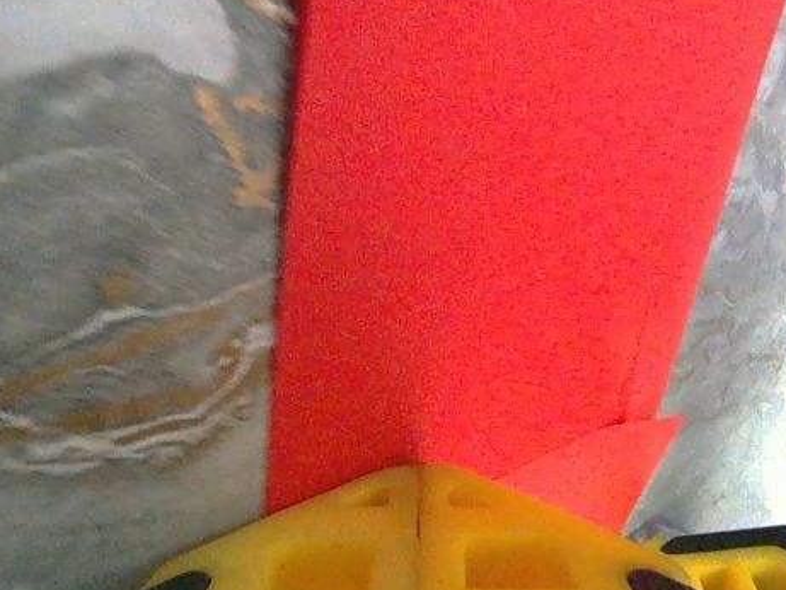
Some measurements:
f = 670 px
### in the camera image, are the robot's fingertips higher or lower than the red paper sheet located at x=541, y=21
lower

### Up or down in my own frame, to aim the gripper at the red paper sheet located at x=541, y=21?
up

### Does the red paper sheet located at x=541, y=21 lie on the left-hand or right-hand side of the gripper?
right

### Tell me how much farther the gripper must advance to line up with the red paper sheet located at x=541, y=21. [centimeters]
2

